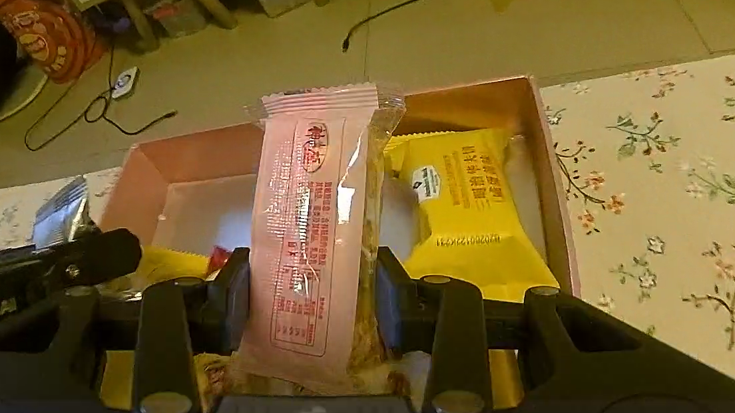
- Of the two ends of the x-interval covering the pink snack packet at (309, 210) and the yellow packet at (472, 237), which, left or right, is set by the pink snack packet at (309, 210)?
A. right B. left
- B.
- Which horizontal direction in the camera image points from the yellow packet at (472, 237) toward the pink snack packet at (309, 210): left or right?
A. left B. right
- A.
